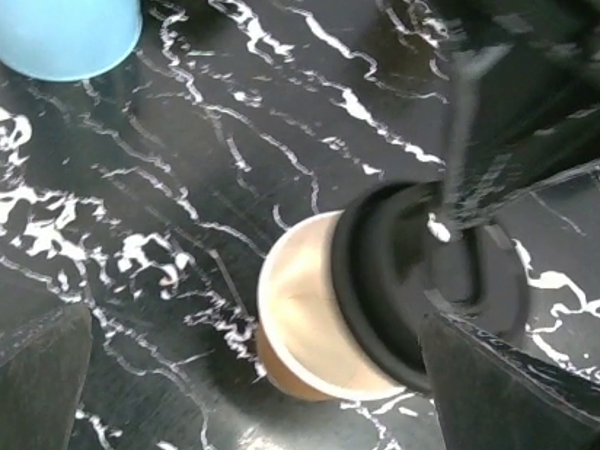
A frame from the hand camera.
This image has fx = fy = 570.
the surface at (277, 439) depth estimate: 310 mm
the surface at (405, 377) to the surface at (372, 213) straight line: 61 mm
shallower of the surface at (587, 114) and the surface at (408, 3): The surface at (587, 114)
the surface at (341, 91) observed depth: 428 mm
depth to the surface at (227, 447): 302 mm
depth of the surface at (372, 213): 216 mm
